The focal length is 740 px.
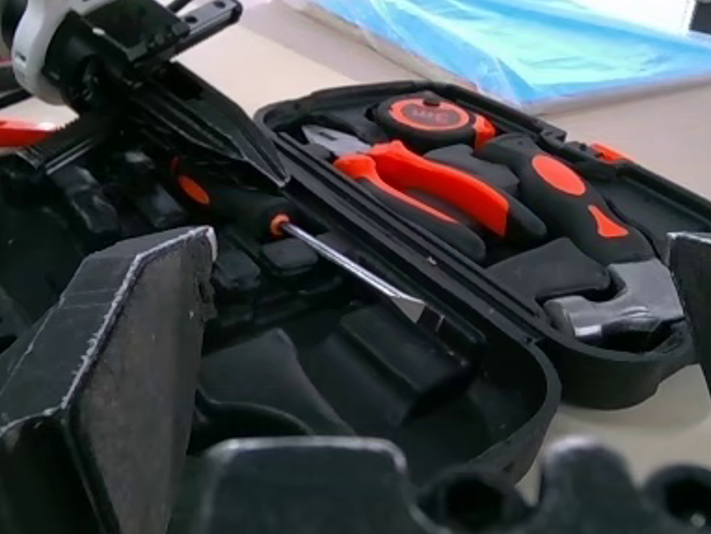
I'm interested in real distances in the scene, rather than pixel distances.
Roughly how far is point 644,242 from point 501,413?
11.5 centimetres

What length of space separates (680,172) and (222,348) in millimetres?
308

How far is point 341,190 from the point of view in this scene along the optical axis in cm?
30.3

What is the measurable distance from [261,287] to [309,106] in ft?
0.534

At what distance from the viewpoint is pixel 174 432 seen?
0.084 m

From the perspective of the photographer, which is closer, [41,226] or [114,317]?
[114,317]

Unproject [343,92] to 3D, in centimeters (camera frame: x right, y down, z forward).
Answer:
(-0.7, -9.9, 40.8)

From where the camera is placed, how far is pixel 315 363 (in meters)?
0.236

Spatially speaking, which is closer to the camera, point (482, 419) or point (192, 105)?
point (482, 419)

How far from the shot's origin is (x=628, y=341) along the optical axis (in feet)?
0.823

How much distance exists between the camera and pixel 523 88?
0.491 metres

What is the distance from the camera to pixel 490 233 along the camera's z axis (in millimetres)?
307

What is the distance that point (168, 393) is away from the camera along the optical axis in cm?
8.3

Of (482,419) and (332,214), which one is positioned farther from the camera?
(332,214)

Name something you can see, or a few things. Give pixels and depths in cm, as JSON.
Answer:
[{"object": "screwdriver", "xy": [283, 229], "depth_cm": 28.3}]

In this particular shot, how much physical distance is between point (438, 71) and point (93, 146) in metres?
0.276

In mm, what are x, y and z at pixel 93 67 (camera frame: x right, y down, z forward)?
(-103, -79, 290)

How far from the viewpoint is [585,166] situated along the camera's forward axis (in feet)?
1.116
